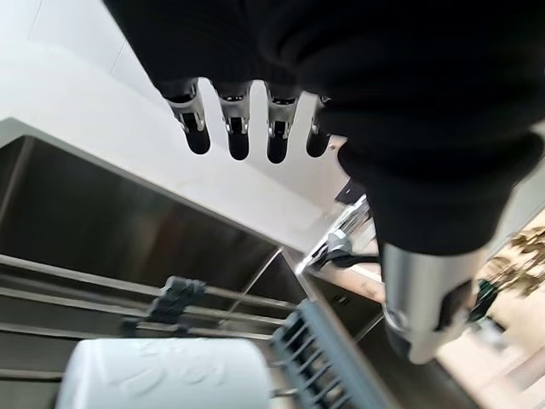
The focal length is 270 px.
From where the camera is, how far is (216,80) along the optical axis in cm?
7.6

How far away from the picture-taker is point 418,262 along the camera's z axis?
69mm

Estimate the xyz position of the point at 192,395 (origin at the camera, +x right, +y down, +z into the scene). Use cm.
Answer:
(-5.1, 10.2, 15.5)

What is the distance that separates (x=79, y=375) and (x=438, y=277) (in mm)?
174

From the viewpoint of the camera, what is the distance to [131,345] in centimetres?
16.3

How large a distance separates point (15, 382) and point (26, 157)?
22.7 centimetres

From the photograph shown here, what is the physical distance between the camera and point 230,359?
0.186 metres

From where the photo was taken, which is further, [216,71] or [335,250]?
[335,250]

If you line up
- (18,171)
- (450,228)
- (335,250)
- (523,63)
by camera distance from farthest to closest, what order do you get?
(335,250), (18,171), (450,228), (523,63)

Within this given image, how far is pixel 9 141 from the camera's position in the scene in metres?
0.253

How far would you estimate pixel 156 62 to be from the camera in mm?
68

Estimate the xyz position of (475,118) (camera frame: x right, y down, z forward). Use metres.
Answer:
(0.033, -0.017, 0.044)

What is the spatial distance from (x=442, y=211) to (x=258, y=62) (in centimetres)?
5.7

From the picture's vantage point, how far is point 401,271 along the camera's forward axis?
0.074m

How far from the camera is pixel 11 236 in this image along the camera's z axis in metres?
0.288

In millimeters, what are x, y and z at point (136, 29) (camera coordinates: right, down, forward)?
(-32, -43, 59)

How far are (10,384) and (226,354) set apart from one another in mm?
125

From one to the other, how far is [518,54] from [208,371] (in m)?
0.197

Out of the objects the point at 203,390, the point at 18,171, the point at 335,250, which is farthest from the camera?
the point at 335,250

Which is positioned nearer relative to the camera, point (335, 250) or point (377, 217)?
point (377, 217)

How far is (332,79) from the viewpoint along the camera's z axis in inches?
2.06

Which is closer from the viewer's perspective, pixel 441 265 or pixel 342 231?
pixel 441 265

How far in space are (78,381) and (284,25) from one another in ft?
0.591
